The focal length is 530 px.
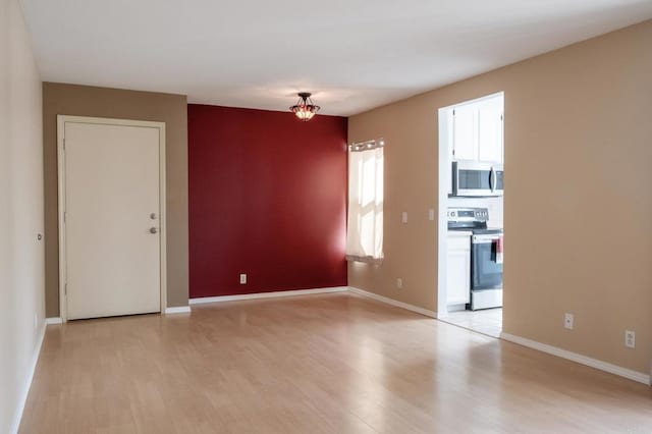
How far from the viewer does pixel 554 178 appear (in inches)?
166

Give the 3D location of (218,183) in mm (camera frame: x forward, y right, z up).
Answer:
(6539, -1331, 410)

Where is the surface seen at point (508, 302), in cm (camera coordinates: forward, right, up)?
(464, 161, -75)

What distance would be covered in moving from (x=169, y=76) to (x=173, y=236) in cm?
176

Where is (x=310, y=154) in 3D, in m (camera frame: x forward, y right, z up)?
(7.11, -0.21, 0.84)

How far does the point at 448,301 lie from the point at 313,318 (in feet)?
4.91

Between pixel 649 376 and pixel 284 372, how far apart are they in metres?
2.46

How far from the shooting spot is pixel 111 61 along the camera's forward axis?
4523 mm

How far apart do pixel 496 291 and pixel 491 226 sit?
111 cm

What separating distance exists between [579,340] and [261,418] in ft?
8.22

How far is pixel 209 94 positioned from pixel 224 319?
2451 millimetres

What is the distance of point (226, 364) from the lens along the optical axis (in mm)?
3990

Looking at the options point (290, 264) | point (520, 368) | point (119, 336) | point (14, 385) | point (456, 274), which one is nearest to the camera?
point (14, 385)

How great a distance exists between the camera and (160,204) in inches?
227

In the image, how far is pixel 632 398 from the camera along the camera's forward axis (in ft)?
10.7

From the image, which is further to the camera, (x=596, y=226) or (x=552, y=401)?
(x=596, y=226)

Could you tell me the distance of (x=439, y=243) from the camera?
219 inches

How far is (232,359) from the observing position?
13.5 feet

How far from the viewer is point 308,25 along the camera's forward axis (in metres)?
3.62

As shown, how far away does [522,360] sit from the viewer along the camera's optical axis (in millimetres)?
4070

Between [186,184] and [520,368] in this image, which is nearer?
[520,368]

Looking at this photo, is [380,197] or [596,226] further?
[380,197]

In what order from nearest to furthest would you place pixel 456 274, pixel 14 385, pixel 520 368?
pixel 14 385, pixel 520 368, pixel 456 274
